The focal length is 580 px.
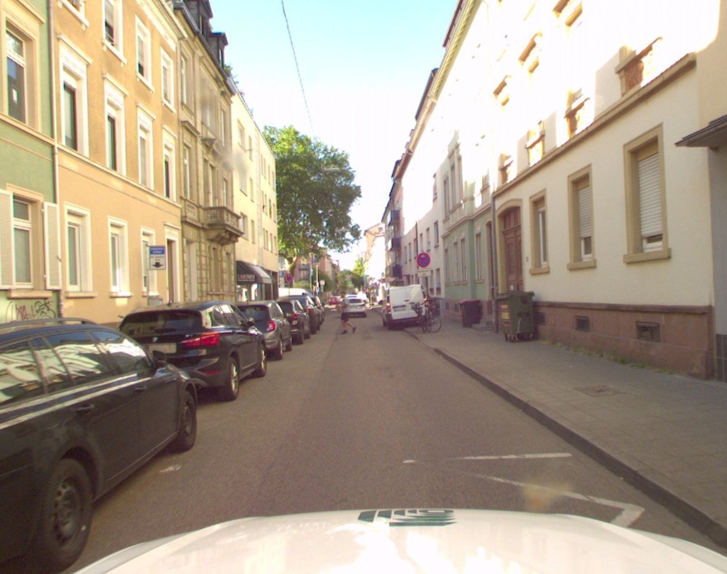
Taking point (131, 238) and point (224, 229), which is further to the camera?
point (224, 229)

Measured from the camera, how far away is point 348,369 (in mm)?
12307

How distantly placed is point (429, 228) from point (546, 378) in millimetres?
29433

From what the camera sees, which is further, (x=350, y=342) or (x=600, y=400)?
(x=350, y=342)

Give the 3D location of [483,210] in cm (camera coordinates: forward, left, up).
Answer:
(2133, -453, 280)

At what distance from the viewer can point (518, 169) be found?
1718 cm

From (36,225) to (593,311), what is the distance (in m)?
11.9

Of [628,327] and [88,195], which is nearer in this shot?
[628,327]

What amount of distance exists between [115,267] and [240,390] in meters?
9.43

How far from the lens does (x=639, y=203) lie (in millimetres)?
10212

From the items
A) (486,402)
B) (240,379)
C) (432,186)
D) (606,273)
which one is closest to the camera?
(486,402)

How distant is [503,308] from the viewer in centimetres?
1613

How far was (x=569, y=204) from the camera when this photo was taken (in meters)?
13.2

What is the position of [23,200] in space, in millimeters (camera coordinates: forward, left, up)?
(12567, 6984, 1767)

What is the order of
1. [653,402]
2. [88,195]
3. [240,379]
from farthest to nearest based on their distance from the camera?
[88,195] → [240,379] → [653,402]

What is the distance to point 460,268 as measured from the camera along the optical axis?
85.8ft

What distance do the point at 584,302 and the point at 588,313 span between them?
10.8 inches

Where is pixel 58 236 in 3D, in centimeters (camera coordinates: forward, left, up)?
(1337, 668, 111)

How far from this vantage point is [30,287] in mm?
12739

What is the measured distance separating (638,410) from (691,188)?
12.4 feet

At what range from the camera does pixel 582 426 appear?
603 centimetres

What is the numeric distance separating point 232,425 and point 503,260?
13935 millimetres

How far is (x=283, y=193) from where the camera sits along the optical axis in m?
66.2
